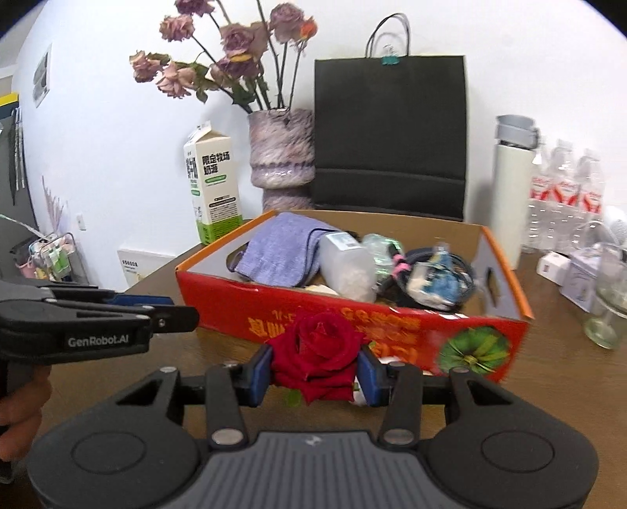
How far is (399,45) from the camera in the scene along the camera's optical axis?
15.29 inches

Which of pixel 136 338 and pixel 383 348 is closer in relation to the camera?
pixel 136 338

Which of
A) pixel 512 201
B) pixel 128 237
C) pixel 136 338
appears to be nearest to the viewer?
pixel 136 338

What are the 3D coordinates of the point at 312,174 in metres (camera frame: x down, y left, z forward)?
(-0.197, 0.003, 0.507)

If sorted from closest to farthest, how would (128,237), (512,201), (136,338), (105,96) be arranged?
(136,338) < (512,201) < (105,96) < (128,237)

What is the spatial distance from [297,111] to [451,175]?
27.9 cm

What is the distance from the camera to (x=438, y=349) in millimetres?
205

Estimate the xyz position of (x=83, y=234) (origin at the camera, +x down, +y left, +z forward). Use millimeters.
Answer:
(-250, 1214, 1160)

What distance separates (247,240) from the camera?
393 mm

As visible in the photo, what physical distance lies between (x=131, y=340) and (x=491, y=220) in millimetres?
452

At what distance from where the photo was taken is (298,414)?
0.677 ft

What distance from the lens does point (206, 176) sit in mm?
454

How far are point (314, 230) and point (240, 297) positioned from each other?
0.569 ft

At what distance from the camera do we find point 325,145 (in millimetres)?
447

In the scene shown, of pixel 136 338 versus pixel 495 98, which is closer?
pixel 136 338

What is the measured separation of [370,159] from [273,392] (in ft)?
1.22

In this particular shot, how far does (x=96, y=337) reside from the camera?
91mm

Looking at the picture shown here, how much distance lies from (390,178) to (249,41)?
0.31 m

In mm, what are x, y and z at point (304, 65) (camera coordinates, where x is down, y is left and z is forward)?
(-433, 21, 466)

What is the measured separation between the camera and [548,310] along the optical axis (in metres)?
0.28

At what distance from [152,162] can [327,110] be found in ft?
2.10

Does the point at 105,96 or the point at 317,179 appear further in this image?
the point at 105,96

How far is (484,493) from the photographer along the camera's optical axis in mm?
35
